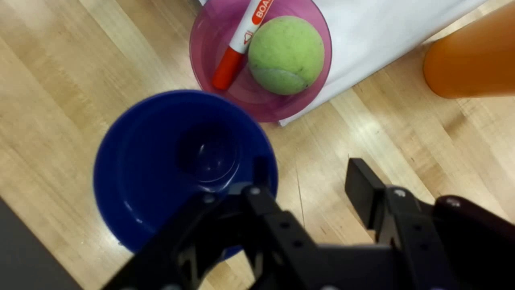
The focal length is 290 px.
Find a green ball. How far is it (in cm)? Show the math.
Location: (287, 50)
Opposite edges: (286, 16), (286, 94)
Apparent size = 94 - 16 = 78 px
Actual size ≈ 6.2 cm
Distance from the camera = focal length × actual size / apparent size = 290 × 6.2 / 78 = 23.1 cm
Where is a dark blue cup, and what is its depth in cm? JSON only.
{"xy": [195, 145], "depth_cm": 26.9}
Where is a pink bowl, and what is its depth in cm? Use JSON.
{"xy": [270, 107], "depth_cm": 26.4}
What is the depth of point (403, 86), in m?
0.307
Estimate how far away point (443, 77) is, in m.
0.280
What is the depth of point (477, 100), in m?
0.313
